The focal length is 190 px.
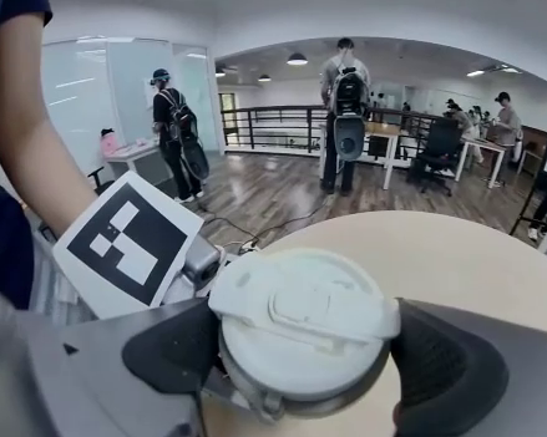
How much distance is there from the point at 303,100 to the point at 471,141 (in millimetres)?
3185

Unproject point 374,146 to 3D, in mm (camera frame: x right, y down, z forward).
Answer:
(1532, -1120, 2503)

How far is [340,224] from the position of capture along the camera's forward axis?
1.464 ft

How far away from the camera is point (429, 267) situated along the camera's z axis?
301 millimetres

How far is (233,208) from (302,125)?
2.33 m

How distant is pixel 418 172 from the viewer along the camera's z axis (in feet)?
7.12

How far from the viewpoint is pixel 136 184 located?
101 mm

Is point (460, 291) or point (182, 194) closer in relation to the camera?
point (460, 291)

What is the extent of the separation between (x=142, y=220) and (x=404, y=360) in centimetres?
14.7

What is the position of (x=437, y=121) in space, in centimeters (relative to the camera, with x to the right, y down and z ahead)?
(215.1, -130.4, 173.7)

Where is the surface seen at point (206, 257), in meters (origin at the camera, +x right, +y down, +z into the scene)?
(-0.044, 0.025, 0.122)

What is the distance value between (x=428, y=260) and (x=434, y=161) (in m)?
2.49

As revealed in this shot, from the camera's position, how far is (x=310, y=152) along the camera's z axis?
126.46 inches

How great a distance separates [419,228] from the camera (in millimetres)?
397

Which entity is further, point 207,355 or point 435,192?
point 435,192

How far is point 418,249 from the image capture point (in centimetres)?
34.4

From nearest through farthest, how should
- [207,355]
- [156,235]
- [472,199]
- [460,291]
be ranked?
1. [207,355]
2. [156,235]
3. [460,291]
4. [472,199]

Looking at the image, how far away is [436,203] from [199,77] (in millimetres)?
4358

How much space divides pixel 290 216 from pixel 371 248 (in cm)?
141.3

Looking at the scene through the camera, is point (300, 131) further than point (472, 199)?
Yes

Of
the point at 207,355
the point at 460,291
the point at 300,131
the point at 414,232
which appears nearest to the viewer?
the point at 207,355

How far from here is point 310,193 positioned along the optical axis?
211.0 cm

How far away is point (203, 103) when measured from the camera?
3300 mm
